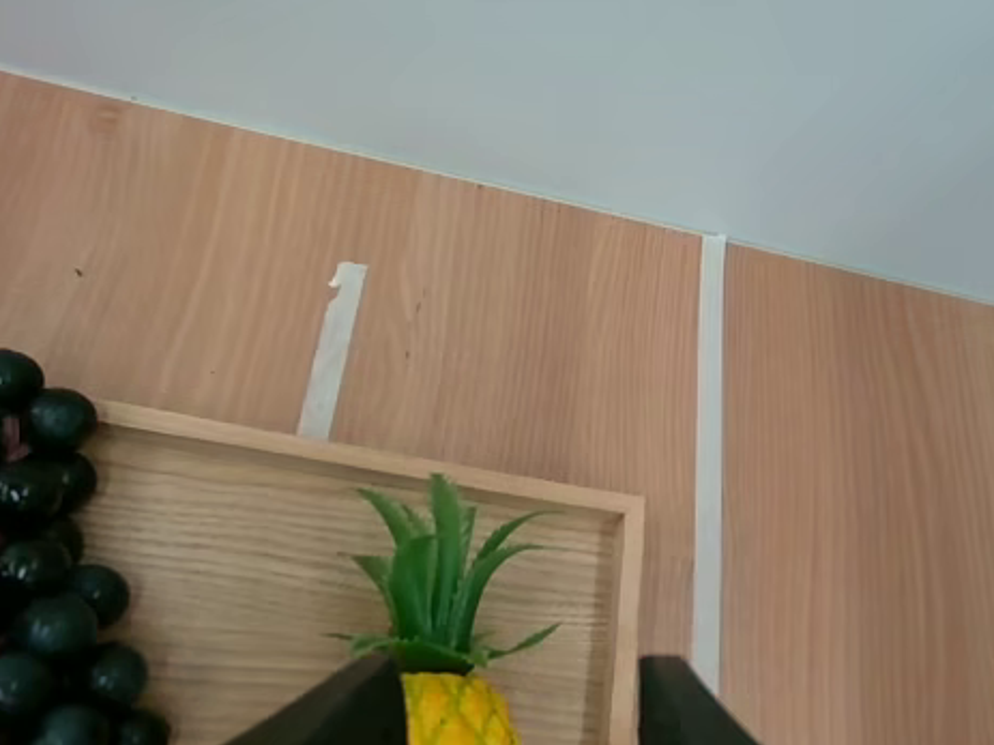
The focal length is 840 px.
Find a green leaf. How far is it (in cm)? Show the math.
Position in the image: (447, 512)
Opposite edges: (446, 477), (446, 640)
Apparent size = 640 - 477 = 163 px
Actual size: about 5.1 cm
Depth = focal length * actual size / apparent size = 840 * 5.1 / 163 = 26.3 cm
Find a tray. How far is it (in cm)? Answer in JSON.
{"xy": [228, 522], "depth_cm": 29.6}
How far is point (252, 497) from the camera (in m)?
0.301
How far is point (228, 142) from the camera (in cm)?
36.2
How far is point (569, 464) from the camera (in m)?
0.349
